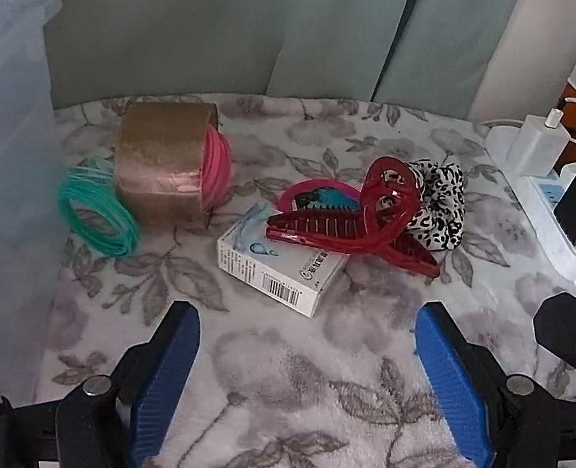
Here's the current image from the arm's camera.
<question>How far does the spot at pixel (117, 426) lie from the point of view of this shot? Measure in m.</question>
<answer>Depth: 0.070 m.</answer>
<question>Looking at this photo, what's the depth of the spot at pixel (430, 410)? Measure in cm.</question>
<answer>19.6 cm, roughly.</answer>
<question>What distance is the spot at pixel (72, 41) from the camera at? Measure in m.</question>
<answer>It's roughly 0.290 m from the lens.</answer>
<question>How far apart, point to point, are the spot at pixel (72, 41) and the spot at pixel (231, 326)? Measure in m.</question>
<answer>That's roughly 0.291 m.</answer>
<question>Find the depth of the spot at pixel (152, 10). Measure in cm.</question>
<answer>The spot at pixel (152, 10) sits about 28.0 cm away.</answer>
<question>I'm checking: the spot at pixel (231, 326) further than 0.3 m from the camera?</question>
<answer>no</answer>
